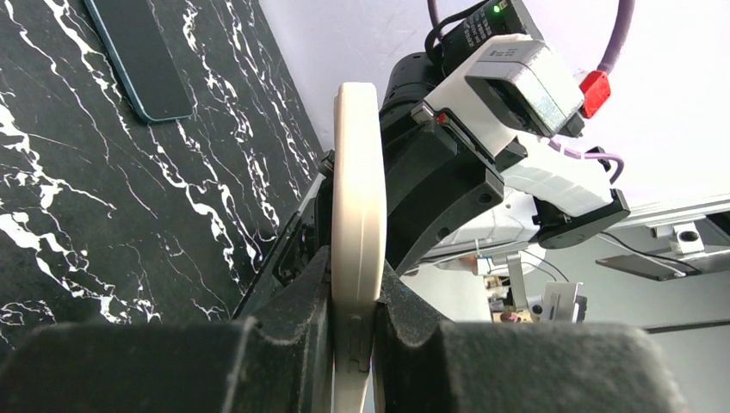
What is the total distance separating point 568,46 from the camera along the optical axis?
61.5 cm

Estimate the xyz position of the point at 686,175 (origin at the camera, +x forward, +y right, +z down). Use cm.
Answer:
(70.8, 63.3, -6.6)

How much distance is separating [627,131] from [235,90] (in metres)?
0.685

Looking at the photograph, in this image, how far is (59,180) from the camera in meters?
0.253

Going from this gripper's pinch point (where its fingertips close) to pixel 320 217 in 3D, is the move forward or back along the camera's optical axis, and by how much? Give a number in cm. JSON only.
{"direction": "forward", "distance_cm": 10.1}

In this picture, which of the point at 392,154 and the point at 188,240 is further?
the point at 188,240

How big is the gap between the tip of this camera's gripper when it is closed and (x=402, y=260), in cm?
8.6

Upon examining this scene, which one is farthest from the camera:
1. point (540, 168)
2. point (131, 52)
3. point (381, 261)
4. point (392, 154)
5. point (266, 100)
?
point (266, 100)

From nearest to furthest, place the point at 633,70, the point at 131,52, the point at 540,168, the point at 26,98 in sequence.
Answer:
the point at 26,98 < the point at 131,52 < the point at 540,168 < the point at 633,70

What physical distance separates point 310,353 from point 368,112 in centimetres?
6.4

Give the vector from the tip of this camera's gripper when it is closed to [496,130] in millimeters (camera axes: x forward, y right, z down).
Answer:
(59, 80, -63)

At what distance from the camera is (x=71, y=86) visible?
276 millimetres

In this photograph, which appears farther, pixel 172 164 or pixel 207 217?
pixel 207 217

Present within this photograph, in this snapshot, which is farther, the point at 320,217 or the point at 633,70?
the point at 633,70

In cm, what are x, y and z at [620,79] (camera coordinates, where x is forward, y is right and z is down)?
(63.3, 45.1, -22.5)

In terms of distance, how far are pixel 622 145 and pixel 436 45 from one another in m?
0.608

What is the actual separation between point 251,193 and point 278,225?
0.067 metres

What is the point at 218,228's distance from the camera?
0.397 meters

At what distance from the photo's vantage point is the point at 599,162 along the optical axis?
43.5 centimetres

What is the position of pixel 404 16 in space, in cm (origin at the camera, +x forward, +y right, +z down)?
(62.9, 7.8, -32.9)

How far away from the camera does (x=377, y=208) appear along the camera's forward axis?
0.083 meters

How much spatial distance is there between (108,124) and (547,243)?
51.7 cm

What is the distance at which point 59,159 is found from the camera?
0.256m

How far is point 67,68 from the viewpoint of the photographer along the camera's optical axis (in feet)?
0.907

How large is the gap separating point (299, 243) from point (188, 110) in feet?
0.781

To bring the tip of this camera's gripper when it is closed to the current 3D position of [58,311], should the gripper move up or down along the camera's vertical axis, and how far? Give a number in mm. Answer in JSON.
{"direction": "down", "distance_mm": 47}

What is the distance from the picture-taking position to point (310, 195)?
643 millimetres
